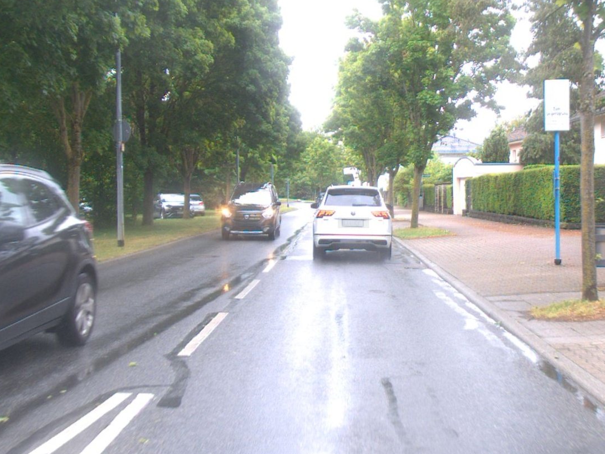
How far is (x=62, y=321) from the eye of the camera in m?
8.34

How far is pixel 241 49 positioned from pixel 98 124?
641 cm

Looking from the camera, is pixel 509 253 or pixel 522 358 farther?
pixel 509 253

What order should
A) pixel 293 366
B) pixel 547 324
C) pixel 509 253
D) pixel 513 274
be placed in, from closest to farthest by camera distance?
pixel 293 366, pixel 547 324, pixel 513 274, pixel 509 253

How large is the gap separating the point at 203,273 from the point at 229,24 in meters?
18.4

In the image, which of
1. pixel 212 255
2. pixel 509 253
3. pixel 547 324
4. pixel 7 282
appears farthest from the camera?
pixel 212 255

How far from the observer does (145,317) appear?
34.8 feet

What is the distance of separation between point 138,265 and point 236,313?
801 centimetres

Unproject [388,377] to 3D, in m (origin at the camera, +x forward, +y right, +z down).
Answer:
(7.57, 0.72, 1.20)

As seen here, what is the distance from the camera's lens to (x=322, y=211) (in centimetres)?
1972

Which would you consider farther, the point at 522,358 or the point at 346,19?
the point at 346,19

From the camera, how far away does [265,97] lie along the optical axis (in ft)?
120

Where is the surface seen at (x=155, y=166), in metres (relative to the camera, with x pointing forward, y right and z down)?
(34.04, -5.45, -2.16)

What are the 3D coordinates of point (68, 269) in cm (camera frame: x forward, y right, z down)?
(829, -209, 36)

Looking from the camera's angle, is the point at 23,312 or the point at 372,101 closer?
the point at 23,312

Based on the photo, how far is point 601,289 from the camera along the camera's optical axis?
12689mm

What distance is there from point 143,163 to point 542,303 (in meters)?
24.0

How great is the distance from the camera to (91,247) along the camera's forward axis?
890cm

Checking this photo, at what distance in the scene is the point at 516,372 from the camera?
25.2ft

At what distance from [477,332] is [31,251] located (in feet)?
15.3

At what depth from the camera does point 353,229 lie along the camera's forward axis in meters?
19.4

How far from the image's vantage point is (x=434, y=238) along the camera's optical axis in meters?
27.0

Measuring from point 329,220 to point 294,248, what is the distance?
15.8 ft
